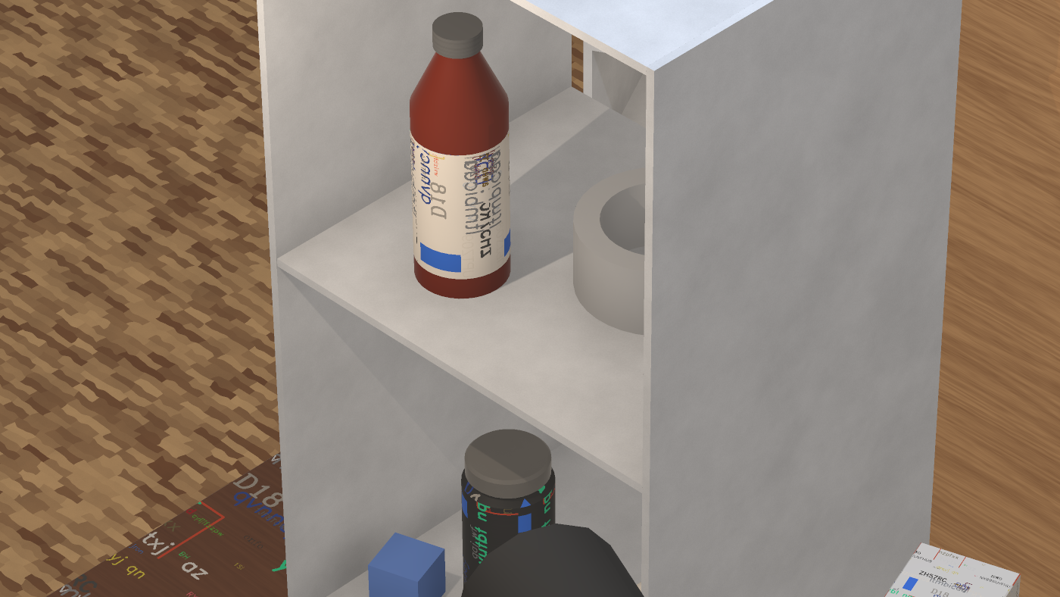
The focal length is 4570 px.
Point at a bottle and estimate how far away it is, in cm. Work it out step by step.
Pixel: (459, 166)
Edges: (411, 156), (509, 154)
Size in pixels = sqrt((509 - 411)^2 + (156 - 154)^2) = 98 px
Real size ≈ 5.8 cm
Depth = focal length * real size / size in pixels = 4570 * 5.8 / 98 = 270.5 cm
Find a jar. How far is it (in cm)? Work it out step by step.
Pixel: (504, 492)
Edges: (462, 508), (555, 506)
Size in pixels = sqrt((555 - 462)^2 + (508 - 506)^2) = 93 px
Real size ≈ 6.0 cm
Depth = focal length * real size / size in pixels = 4570 * 6.0 / 93 = 294.8 cm
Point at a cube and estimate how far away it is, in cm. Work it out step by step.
Pixel: (407, 569)
Edges: (368, 564), (444, 564)
Size in pixels = 444 - 368 = 76 px
Real size ≈ 5.1 cm
Depth = focal length * real size / size in pixels = 4570 * 5.1 / 76 = 306.7 cm
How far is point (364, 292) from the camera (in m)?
2.79
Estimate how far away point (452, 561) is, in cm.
303.8
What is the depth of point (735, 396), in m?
2.66
